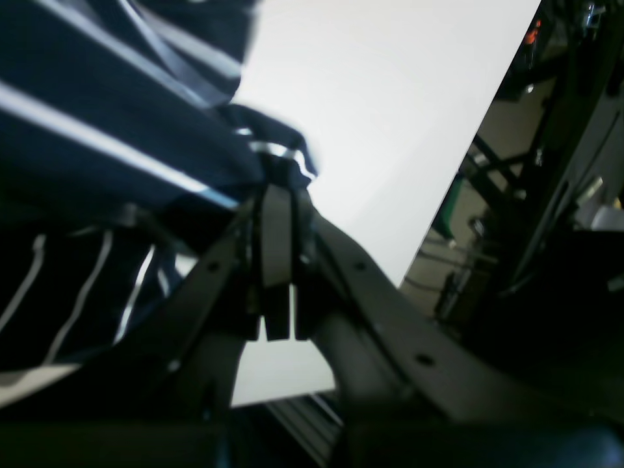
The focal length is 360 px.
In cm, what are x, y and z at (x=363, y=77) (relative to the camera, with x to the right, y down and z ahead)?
(4.2, -13.0, 29.6)

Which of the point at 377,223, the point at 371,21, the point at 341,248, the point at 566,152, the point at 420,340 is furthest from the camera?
the point at 566,152

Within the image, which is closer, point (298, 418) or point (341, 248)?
point (341, 248)

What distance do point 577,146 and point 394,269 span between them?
36.9cm

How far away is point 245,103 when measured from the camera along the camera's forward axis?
0.23 m

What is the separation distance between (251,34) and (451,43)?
24.4 cm

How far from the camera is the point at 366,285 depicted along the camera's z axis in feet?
0.25

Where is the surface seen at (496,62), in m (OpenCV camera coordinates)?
(0.233, -0.216, 0.450)

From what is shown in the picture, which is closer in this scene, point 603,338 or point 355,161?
point 355,161

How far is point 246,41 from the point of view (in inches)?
8.38

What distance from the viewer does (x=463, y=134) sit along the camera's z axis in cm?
45.5

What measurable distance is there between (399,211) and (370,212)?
0.06 metres

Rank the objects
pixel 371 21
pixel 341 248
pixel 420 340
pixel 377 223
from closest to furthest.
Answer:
pixel 420 340 < pixel 341 248 < pixel 371 21 < pixel 377 223

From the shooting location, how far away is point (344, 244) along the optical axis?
0.294 ft

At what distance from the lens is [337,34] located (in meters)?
0.26

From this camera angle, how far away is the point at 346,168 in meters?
0.33

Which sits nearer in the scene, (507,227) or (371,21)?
(371,21)

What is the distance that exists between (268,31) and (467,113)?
31.3 cm

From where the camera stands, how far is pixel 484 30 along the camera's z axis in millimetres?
399

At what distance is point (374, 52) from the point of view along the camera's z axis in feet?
0.96

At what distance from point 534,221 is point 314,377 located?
38.0cm

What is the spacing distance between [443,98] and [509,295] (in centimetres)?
30.8

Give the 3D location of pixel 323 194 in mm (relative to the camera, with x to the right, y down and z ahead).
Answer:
(10, -35, 317)
